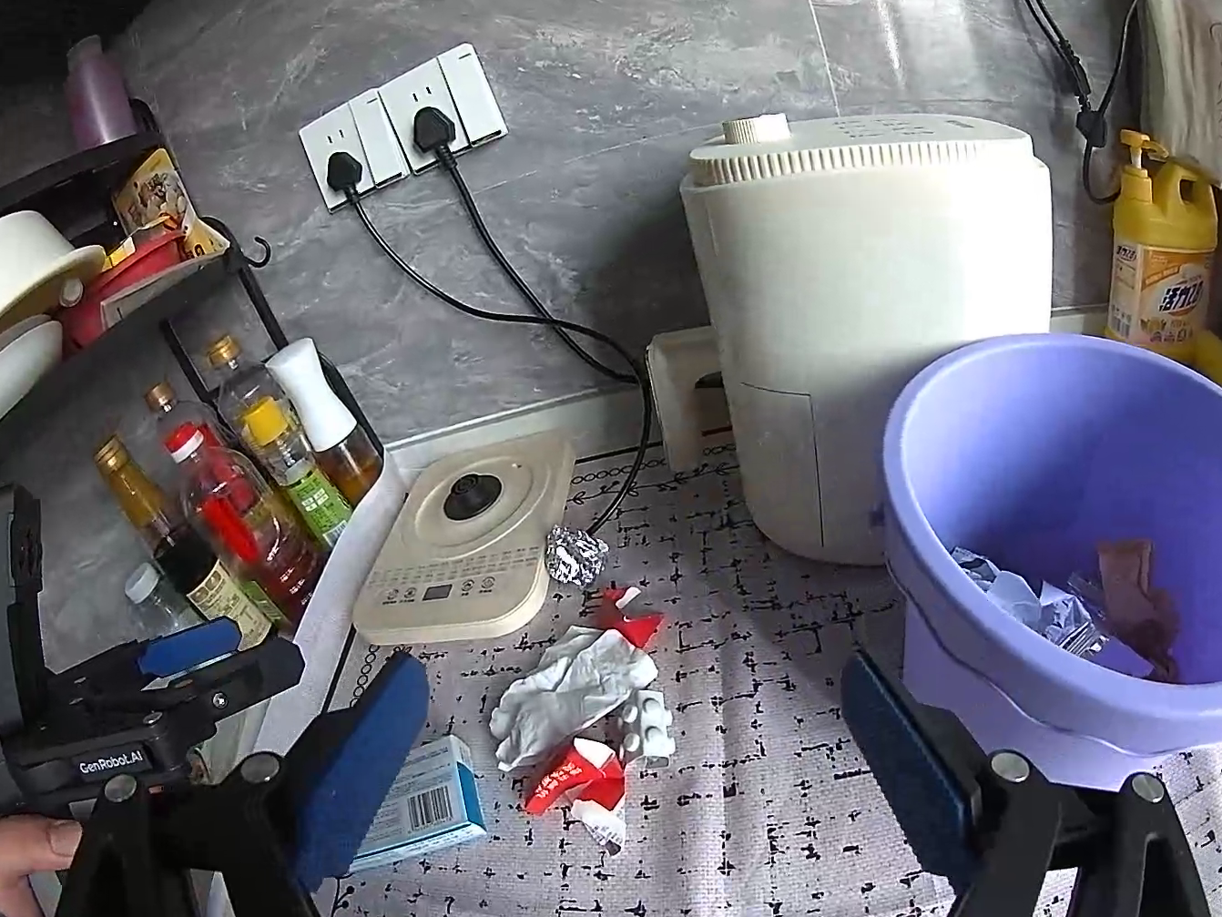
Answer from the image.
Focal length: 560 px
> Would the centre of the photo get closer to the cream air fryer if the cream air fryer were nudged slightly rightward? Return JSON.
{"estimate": "no"}
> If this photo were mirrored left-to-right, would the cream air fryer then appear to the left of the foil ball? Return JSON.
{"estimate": "yes"}
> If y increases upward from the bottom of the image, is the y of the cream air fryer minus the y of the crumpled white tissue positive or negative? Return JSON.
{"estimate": "positive"}
